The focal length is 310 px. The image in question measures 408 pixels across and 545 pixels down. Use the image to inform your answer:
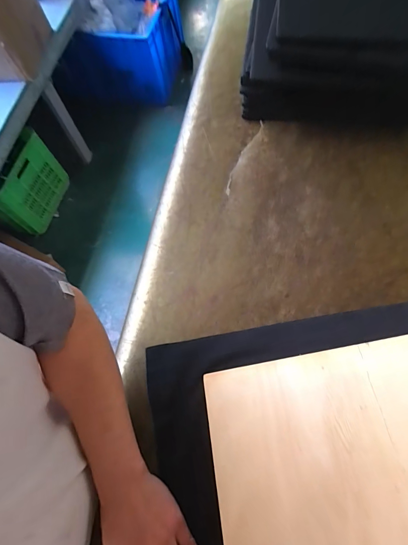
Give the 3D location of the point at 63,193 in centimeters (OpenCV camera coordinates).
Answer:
(-74.4, -41.3, 188.4)

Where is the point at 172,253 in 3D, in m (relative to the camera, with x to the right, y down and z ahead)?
(-0.048, -0.028, 0.547)

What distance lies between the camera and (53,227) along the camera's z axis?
71.84 inches

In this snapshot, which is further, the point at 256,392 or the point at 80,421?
the point at 256,392

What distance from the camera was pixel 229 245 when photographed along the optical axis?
53.6 centimetres

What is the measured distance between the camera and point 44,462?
30.8 cm

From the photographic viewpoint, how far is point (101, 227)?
1.82 meters

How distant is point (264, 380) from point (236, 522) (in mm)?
173

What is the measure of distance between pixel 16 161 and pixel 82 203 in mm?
403

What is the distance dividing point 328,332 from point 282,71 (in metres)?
0.44

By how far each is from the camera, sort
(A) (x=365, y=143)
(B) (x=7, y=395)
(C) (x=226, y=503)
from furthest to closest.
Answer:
(A) (x=365, y=143)
(C) (x=226, y=503)
(B) (x=7, y=395)

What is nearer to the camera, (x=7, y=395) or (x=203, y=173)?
(x=7, y=395)

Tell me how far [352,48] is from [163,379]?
589mm

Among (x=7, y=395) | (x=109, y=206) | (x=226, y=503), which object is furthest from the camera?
(x=109, y=206)

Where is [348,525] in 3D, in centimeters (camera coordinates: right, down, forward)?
(16.9, 29.5, 31.5)

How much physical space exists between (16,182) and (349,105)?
1476mm

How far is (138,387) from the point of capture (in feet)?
1.51

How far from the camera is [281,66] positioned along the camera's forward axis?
1.782 feet

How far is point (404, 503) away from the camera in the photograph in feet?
1.03

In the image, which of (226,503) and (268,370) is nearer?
(226,503)

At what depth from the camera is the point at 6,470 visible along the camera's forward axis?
256mm

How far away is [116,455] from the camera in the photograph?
1.206ft

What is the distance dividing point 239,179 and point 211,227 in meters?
0.11
